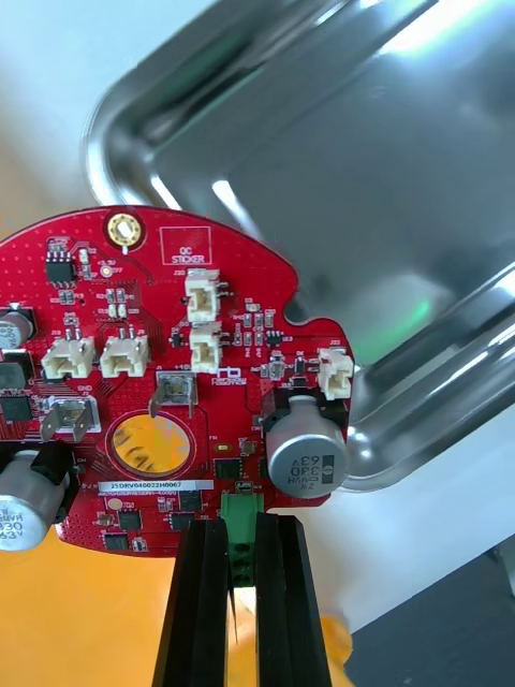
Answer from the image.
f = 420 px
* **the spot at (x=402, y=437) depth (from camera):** 25.3 cm
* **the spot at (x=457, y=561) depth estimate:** 29.9 cm
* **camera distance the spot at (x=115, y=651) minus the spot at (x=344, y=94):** 5.7 cm
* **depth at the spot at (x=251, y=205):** 23.9 cm
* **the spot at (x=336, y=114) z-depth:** 23.1 cm
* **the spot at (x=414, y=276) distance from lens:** 25.1 cm
